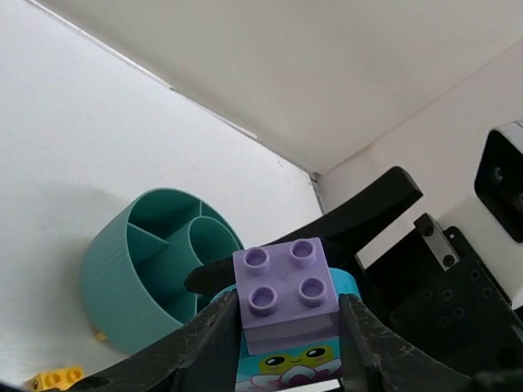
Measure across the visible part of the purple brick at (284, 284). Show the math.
True size ≈ 3.5 cm
Edges: (278, 244), (295, 346)
Size in the image = √((295 − 278)² + (346 − 244)²) = 103 px
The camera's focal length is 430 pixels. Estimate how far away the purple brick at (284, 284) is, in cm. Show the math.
Depth = focal length × true size / size in the image = 430 × 3.5 / 103 = 14.6 cm
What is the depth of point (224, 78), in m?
0.71
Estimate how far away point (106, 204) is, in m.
0.46
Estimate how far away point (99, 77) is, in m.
0.55
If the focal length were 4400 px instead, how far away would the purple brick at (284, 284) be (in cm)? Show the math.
Depth = focal length × true size / size in the image = 4400 × 3.5 / 103 = 149.5 cm
